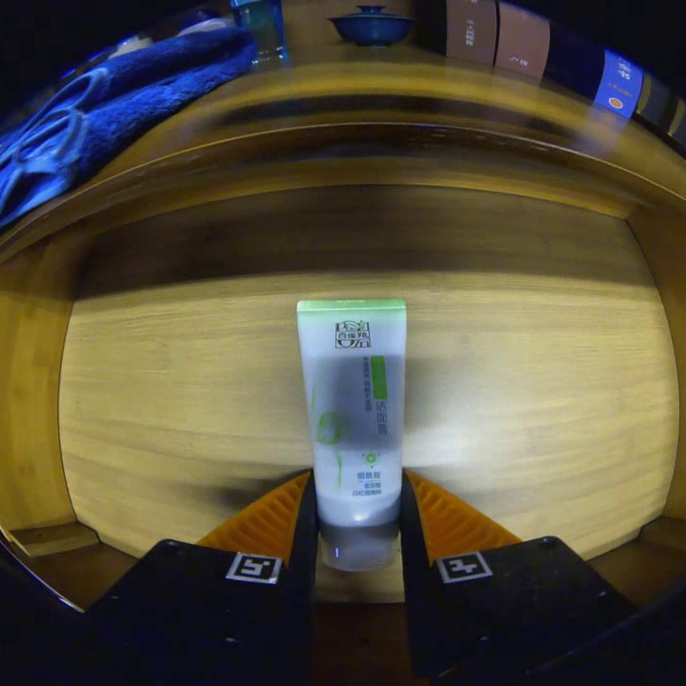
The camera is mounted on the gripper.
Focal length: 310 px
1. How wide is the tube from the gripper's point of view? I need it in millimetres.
35mm
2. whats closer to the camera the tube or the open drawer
The tube
